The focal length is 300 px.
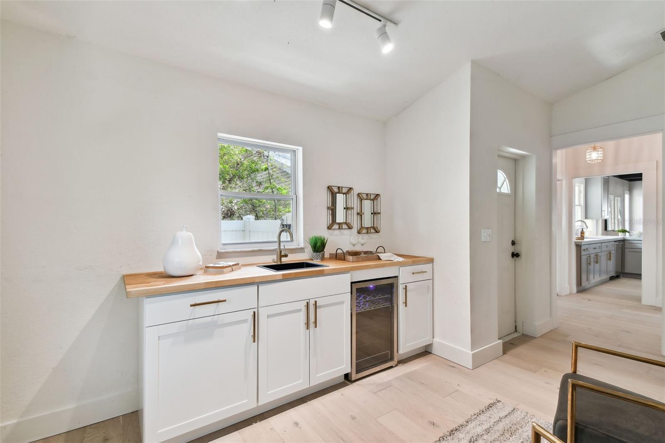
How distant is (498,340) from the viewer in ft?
9.85

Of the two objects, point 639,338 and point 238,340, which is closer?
point 238,340

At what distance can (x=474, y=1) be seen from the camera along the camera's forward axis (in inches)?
81.7

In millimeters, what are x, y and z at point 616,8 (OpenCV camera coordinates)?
(2188, -1640, 2309)

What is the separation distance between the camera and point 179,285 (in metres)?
1.69

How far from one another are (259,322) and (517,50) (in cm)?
313

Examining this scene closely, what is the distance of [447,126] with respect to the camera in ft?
9.58

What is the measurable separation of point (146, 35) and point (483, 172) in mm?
2935

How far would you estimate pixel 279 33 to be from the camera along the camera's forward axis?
212 centimetres

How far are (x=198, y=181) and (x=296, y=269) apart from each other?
3.55 ft

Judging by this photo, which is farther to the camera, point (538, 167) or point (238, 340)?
point (538, 167)

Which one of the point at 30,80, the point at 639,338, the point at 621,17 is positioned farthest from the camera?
the point at 639,338

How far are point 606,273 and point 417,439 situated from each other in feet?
22.6

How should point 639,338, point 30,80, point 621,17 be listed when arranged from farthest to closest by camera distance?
1. point 639,338
2. point 621,17
3. point 30,80

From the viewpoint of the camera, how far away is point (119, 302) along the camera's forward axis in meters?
2.07

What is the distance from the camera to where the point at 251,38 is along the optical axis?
212 centimetres

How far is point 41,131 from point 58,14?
71cm

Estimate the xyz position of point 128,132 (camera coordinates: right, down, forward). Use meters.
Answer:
(-1.45, -0.63, 2.13)

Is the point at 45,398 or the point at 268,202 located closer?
the point at 45,398

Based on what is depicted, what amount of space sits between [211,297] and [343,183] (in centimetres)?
190

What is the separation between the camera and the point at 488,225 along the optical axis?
2.92 m

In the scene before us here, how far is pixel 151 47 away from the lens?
2.12 metres

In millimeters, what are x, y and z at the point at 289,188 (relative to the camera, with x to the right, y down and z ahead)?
(-436, -332, 3004)
